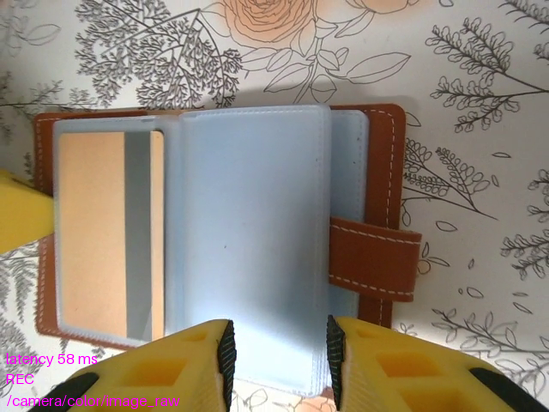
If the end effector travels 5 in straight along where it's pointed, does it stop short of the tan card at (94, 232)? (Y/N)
N.
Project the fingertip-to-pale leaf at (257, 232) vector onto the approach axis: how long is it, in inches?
1.3
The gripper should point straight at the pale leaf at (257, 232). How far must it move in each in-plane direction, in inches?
left: 0.3 and up: 0.6
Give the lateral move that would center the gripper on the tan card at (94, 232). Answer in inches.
left: 3.1
